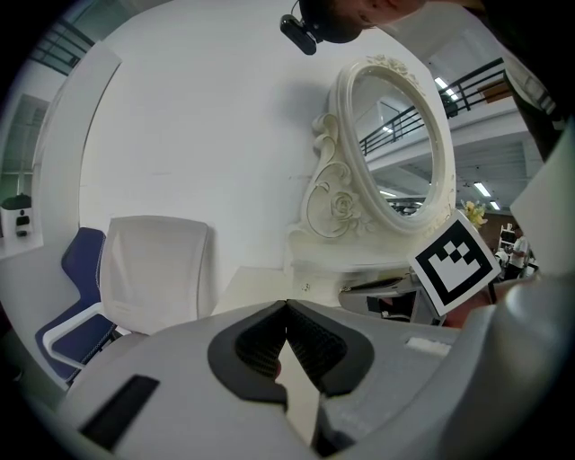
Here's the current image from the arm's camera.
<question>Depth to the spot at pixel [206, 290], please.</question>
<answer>The spot at pixel [206, 290] sits about 0.360 m away.</answer>
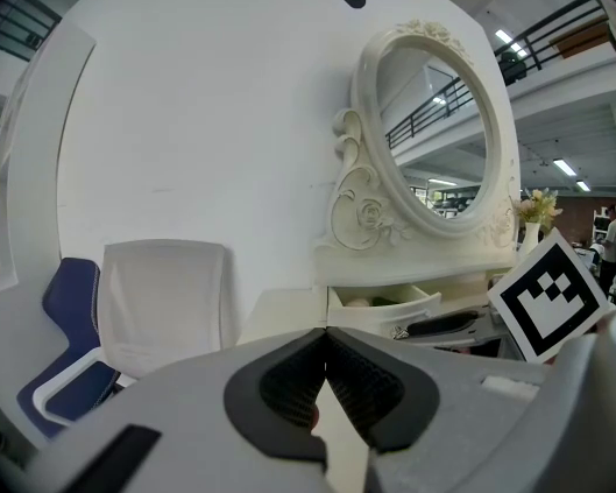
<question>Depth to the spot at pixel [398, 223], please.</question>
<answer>The spot at pixel [398, 223] sits about 0.367 m away.</answer>
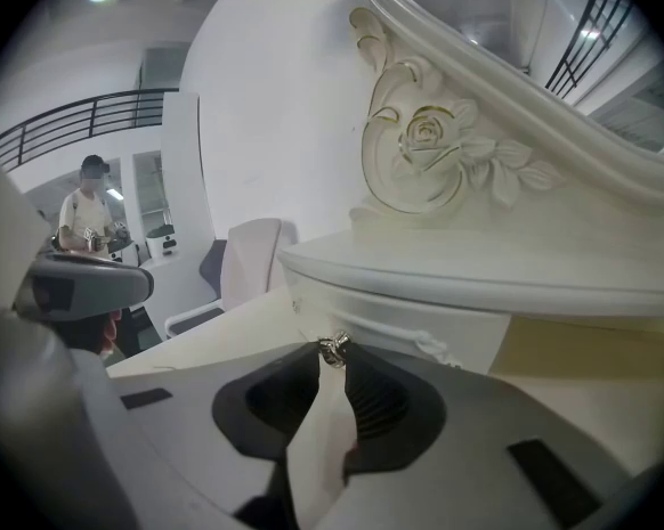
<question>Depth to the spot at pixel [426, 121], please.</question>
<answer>The spot at pixel [426, 121] sits about 0.125 m away.</answer>
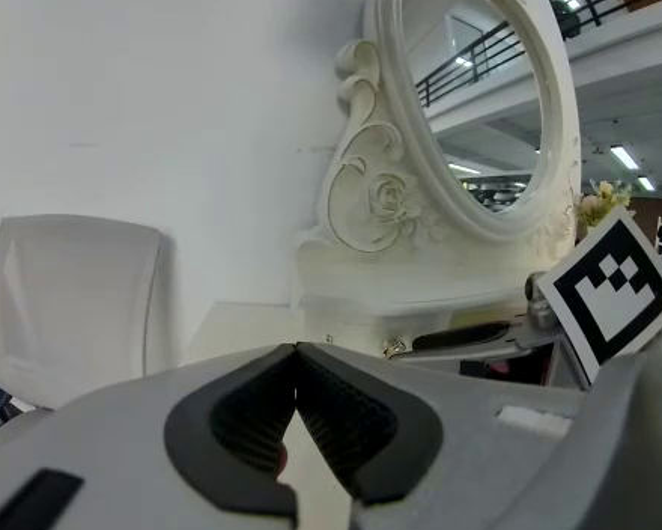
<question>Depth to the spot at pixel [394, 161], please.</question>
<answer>The spot at pixel [394, 161] sits about 0.298 m away.</answer>
